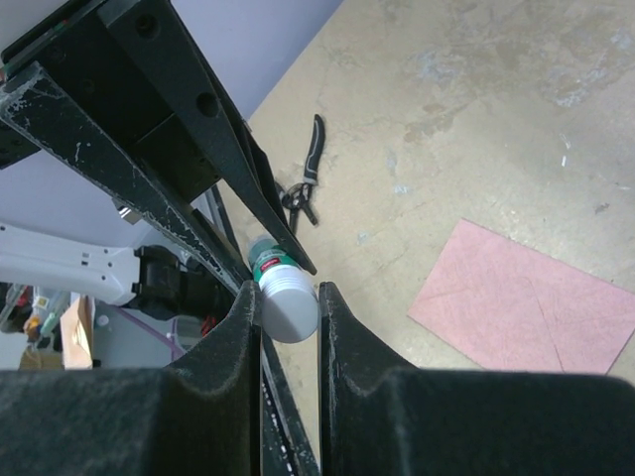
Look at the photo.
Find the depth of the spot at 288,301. 136 millimetres
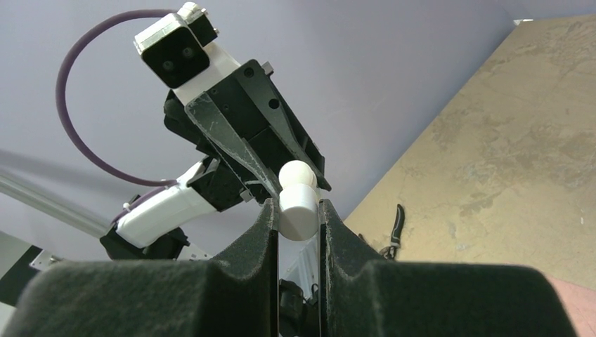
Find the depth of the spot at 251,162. 215 millimetres
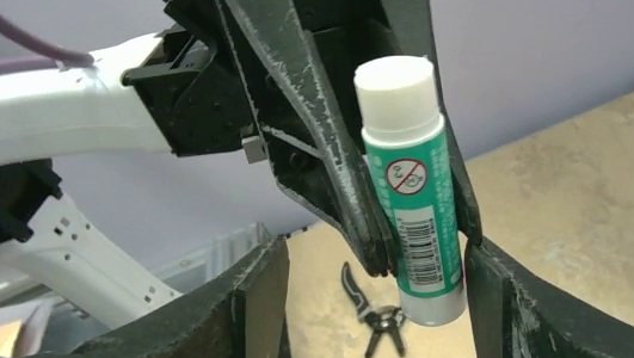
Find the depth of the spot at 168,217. 849 millimetres
